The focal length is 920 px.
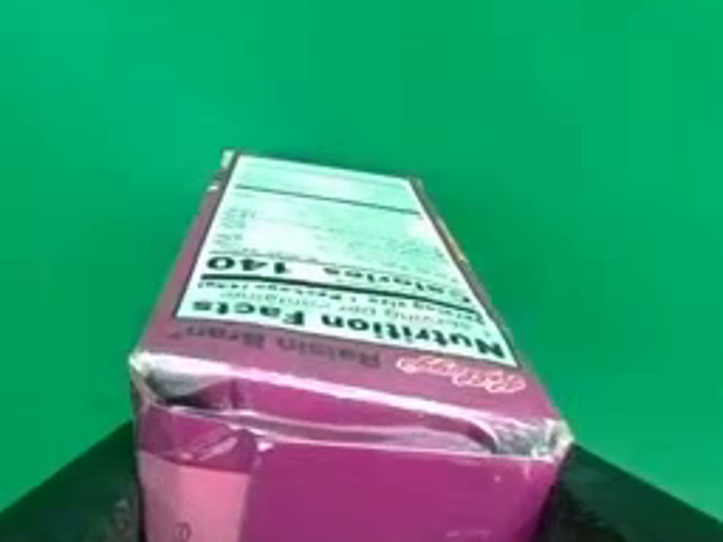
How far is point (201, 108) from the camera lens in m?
0.238

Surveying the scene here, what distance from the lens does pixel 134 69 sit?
23.8 cm

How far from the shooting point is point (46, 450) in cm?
24.2

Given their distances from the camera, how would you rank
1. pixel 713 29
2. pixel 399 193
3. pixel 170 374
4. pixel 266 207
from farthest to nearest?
1. pixel 713 29
2. pixel 399 193
3. pixel 266 207
4. pixel 170 374

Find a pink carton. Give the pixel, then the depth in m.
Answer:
(334, 534), 0.087 m

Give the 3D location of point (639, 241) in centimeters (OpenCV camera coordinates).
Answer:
(6.6, -0.7, 23.1)

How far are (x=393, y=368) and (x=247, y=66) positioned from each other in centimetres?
16.0

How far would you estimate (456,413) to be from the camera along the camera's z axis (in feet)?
0.285

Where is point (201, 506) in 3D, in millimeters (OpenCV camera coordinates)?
(-15, 22, 85)

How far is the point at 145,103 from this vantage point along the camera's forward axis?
0.238 meters

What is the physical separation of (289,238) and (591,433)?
12.9cm

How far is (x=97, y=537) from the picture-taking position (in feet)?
0.237

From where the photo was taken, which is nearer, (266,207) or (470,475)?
(470,475)

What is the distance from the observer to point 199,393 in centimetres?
8.3

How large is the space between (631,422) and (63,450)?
148 mm

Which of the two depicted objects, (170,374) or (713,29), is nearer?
(170,374)

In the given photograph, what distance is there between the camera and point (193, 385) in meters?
0.083

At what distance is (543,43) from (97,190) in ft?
0.390
